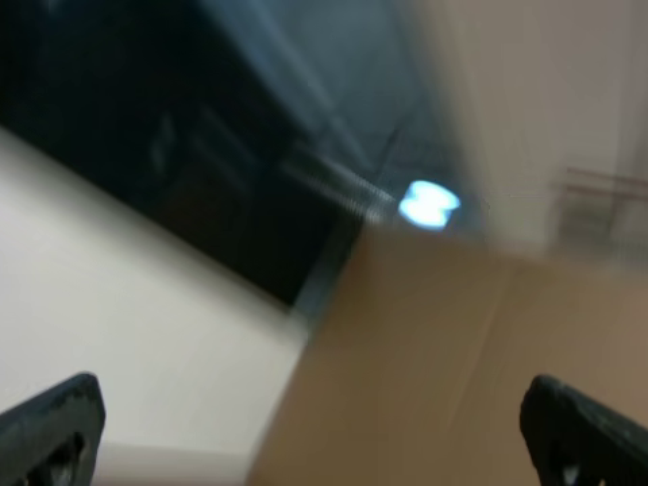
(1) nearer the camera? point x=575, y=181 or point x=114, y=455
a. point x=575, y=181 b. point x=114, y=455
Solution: b. point x=114, y=455
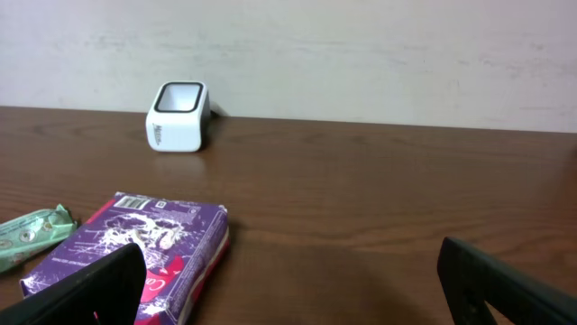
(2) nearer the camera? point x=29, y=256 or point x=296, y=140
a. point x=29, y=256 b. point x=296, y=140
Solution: a. point x=29, y=256
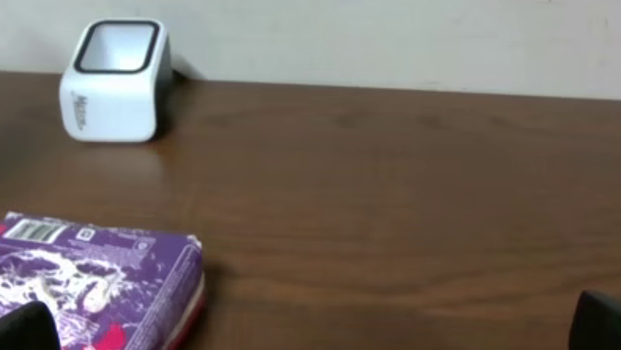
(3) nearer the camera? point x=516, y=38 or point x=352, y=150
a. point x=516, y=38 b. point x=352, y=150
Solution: b. point x=352, y=150
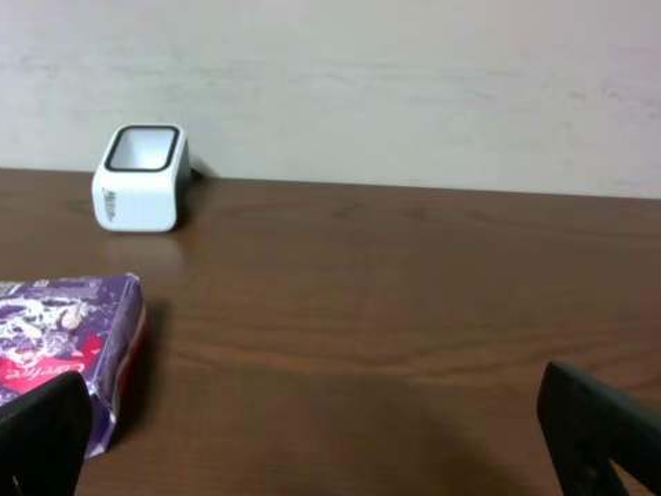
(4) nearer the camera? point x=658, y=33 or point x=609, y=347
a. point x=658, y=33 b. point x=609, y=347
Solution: b. point x=609, y=347
